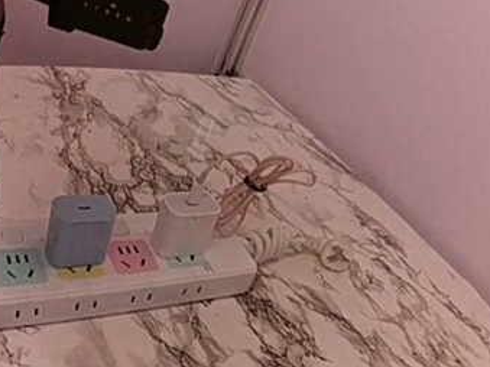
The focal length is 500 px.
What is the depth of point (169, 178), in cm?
51.0
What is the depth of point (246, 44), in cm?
85.8
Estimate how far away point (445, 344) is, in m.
0.471
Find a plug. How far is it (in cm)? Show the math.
Pixel: (185, 223)
Edges: (176, 258), (195, 191)
Span in pixels = sqrt((195 - 176)^2 + (258 - 191)^2) = 70 px
Real span ≈ 5.3 cm
Depth = focal length * real span / span in pixels = 500 * 5.3 / 70 = 37.9 cm
